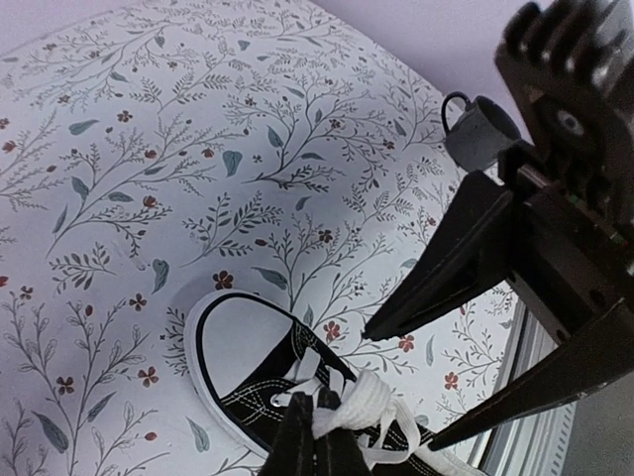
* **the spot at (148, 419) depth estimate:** 0.184 m
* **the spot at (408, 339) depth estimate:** 0.289 m
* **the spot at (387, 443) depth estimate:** 0.180 m
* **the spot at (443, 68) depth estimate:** 0.573 m
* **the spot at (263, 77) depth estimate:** 0.397 m
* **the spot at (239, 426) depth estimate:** 0.183 m
